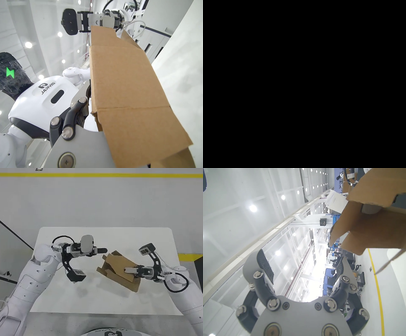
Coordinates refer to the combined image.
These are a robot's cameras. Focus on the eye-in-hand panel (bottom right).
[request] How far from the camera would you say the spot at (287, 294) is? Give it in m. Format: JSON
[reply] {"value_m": 11.127}
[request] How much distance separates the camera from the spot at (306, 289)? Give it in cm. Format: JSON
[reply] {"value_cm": 1320.7}
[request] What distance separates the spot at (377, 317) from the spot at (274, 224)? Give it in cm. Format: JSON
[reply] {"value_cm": 961.3}
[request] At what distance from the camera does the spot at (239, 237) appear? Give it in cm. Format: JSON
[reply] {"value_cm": 586.6}
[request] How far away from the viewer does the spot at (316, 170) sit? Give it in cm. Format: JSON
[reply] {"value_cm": 1227.3}
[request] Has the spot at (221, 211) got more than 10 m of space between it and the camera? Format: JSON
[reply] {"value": false}
